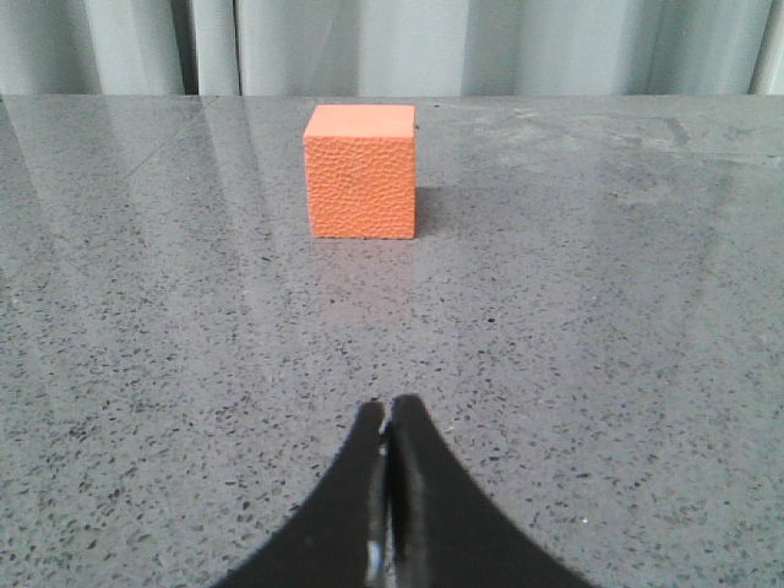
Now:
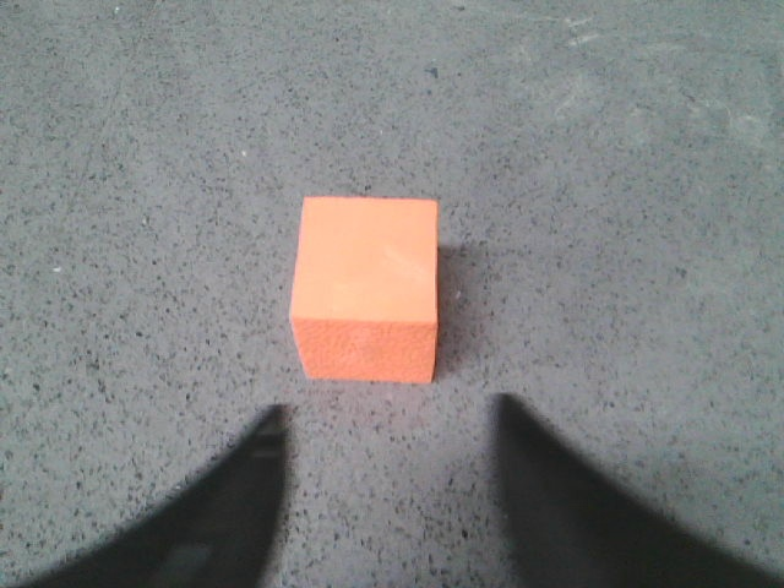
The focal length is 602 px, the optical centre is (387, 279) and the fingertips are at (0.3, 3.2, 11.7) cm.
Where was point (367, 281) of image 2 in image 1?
[363, 124]
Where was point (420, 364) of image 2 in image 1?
[404, 203]
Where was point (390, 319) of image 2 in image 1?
[378, 135]
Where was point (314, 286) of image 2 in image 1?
[323, 125]
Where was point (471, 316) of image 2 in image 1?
[446, 213]
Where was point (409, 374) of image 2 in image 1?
[396, 222]
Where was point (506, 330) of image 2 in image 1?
[475, 218]
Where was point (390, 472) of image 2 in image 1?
[378, 274]
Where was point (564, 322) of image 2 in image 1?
[521, 215]
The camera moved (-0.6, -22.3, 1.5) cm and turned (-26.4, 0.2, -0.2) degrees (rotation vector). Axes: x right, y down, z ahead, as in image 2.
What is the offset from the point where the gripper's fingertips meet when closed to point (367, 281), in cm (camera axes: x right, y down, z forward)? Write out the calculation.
In image 1: (363, 124)
Lens distortion: small
Without the rotation = (363, 124) rotated by (26.4, -0.2, 0.2) degrees = (355, -242)
Disparity in y = -242 - 281 = -523 px
Pixels from centre = -242 - 279 = -521 px
Depth = (focal length * move down - pixels from centre * move ahead) / disparity = (602 * (-22.3) - (-521) * 1.5) / (-523) = (-13424.6 - (-781.5)) / (-523) = -12643.1 / (-523) = 24.2 cm
Right of the camera = (x - centre x) * depth / focal length = (367 - 387) * 24.2 / 602 = -0.8 cm
Down from the camera = (y - centre y) * depth / focal length = (281 - 279) * 24.2 / 602 = 0.1 cm
Offset = (right, down, depth) - fingertips = (-0.8, 0.1, 24.2) - (0.3, 3.2, 11.7) = (-1.1, -3.1, 12.5) cm
Between the fingers? no
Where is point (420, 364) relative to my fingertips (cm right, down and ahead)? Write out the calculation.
In image 1: (404, 203)
Lens distortion: small
Without the rotation = (404, 203) rotated by (26.4, -0.2, 0.2) degrees = (406, -121)
Disparity in y = -121 - 364 = -485 px
Pixels from centre = -121 - 279 = -400 px
Depth = (focal length * move down - pixels from centre * move ahead) / disparity = (602 * (-22.3) - (-400) * 1.5) / (-485) = (-13424.6 - (-600)) / (-485) = -12824.6 / (-485) = 26.4 cm
Right of the camera = (x - centre x) * depth / focal length = (420 - 387) * 26.4 / 602 = 1.4 cm
Down from the camera = (y - centre y) * depth / focal length = (364 - 279) * 26.4 / 602 = 3.7 cm
Offset = (right, down, depth) - fingertips = (1.4, 3.7, 26.4) - (0.3, 3.2, 11.7) = (1.1, 0.5, 14.7) cm
Between the fingers? no
